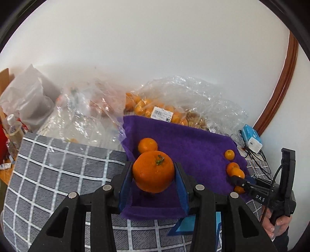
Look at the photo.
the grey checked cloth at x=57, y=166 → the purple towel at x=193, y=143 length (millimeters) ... 326
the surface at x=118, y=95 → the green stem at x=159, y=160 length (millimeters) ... 245
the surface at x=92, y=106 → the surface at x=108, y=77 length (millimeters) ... 178
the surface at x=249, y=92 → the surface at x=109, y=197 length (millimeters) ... 644
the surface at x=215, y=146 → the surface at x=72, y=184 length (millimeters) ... 376
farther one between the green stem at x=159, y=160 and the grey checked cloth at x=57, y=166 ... grey checked cloth
